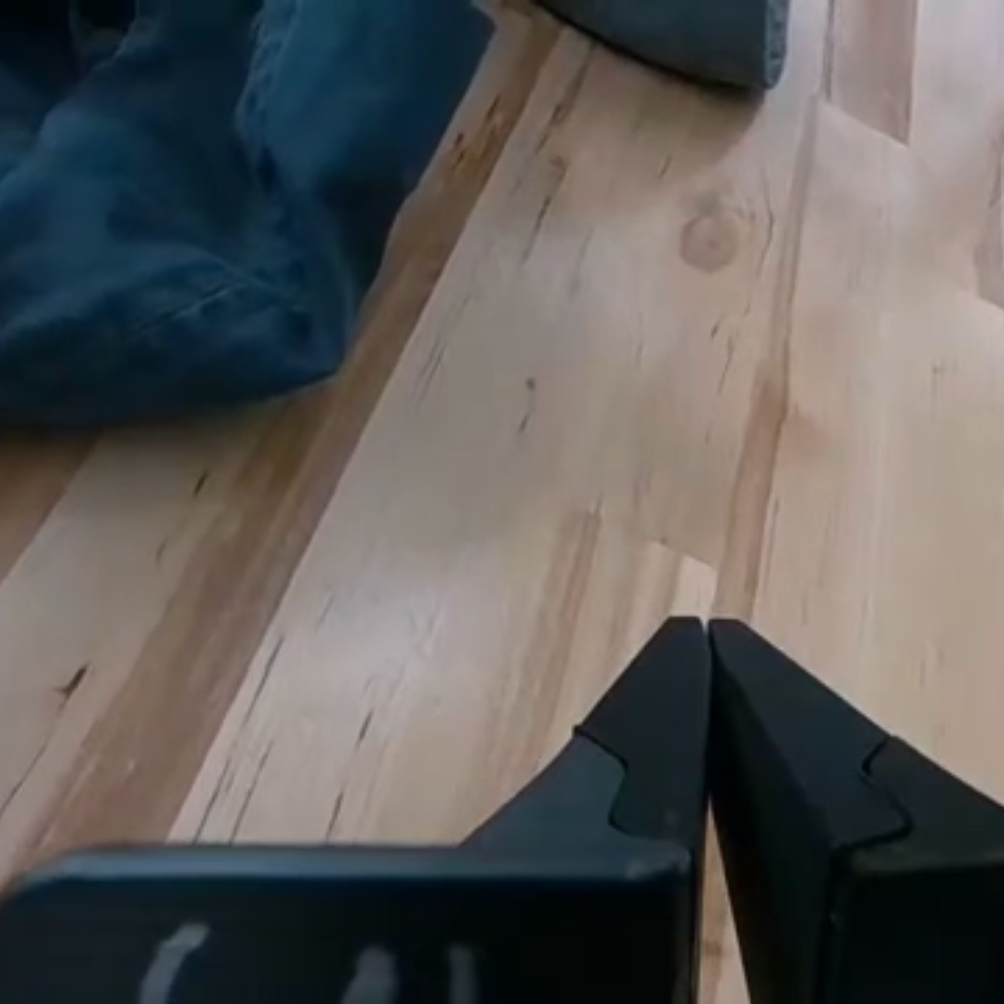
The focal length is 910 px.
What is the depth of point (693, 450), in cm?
23.8
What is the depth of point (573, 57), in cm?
29.7
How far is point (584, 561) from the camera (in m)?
0.21
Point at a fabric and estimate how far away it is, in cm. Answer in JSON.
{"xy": [59, 246], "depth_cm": 15.0}
